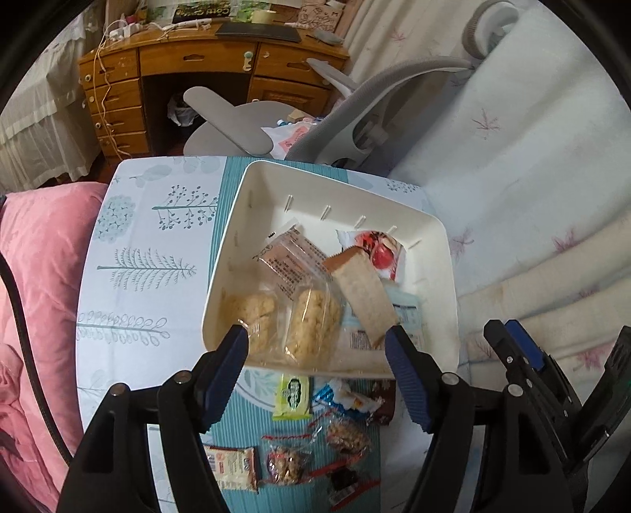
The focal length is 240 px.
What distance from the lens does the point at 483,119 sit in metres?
0.30

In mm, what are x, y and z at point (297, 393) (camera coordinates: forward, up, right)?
(268, -152, -20)

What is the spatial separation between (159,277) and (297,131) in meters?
0.60

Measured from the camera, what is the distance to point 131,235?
11.14 inches

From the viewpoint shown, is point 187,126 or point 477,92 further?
point 187,126

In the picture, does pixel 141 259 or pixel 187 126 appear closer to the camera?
pixel 141 259

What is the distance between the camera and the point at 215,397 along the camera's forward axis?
0.240 ft

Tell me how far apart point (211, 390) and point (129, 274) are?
29.4 cm

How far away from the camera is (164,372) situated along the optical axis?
0.785 ft

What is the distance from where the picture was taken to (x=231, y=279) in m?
0.30

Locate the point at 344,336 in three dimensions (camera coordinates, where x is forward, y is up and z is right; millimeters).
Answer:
(300, -88, 38)

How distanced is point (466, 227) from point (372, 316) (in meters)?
0.29

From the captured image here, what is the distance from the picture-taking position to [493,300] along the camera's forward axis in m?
0.34

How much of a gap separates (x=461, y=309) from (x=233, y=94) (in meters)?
1.13

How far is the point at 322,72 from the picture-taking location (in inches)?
26.09

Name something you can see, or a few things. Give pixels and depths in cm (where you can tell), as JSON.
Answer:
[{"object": "white flowered bedcover", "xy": [532, 157]}, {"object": "green pack", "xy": [293, 397], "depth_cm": 26.5}, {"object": "red pack", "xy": [380, 248], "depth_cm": 32.5}, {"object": "white pack", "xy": [233, 465], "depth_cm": 20.8}, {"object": "white plastic bin", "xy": [438, 245], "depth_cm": 36.1}, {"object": "pink quilt", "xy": [35, 284]}]

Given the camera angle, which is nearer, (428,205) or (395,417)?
(395,417)

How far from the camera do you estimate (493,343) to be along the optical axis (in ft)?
0.48
